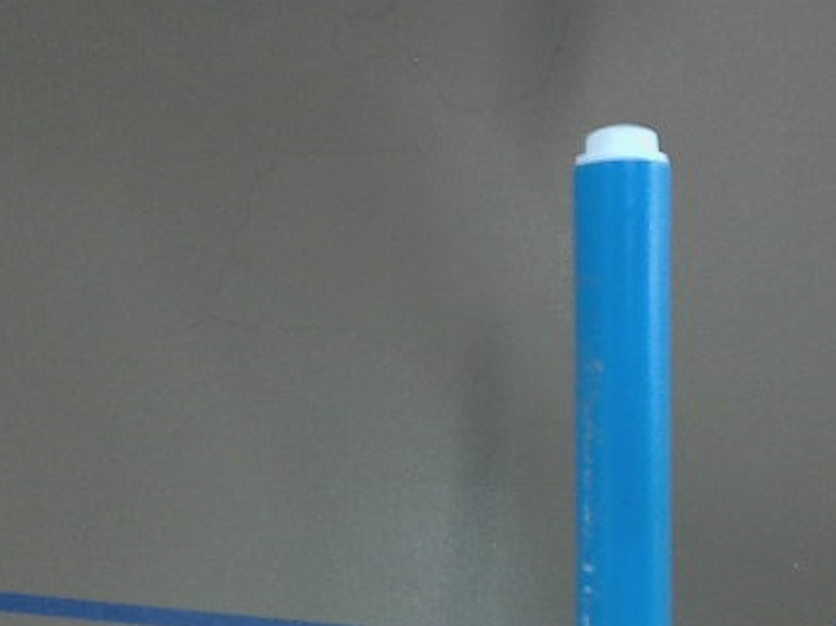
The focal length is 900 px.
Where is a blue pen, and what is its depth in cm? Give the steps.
Position in the image: (623, 177)
Opposite edges: (576, 433), (669, 433)
Apparent span = 669 - 576 = 93 px
Actual span: about 1.5 cm
Distance = focal length * actual span / apparent span = 900 * 1.5 / 93 = 14.5 cm
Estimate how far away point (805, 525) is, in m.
0.393
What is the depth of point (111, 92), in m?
0.322
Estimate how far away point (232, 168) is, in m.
0.332
